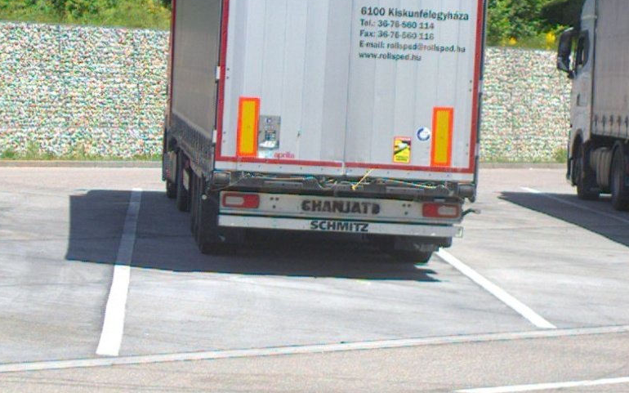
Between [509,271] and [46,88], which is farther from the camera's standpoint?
[46,88]

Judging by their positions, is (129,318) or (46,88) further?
(46,88)

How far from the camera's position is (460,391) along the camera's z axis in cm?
1669

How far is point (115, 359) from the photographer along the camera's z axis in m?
18.9

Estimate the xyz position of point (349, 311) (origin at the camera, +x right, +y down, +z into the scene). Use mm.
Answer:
(290, 953, 23349)

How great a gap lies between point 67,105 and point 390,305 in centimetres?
3054

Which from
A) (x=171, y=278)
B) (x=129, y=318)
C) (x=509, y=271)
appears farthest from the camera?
(x=509, y=271)

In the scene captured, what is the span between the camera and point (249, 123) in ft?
87.9

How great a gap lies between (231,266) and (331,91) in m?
2.00

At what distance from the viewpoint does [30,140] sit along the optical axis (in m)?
53.0

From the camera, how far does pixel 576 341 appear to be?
70.4 feet

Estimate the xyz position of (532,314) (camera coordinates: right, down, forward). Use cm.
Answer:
(184, 99, 2378)

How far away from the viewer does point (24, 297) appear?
22.9 meters

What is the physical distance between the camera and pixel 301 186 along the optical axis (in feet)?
87.9

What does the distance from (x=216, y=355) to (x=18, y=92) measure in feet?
112

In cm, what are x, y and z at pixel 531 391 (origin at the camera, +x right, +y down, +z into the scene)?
(129, 115, 1671)

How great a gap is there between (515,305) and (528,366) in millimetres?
5781

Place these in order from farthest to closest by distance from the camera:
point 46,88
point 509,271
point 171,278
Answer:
point 46,88 → point 509,271 → point 171,278

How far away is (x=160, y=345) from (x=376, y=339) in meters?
2.00

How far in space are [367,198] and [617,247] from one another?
727 cm

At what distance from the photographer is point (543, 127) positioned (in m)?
64.9

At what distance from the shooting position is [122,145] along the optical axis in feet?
180
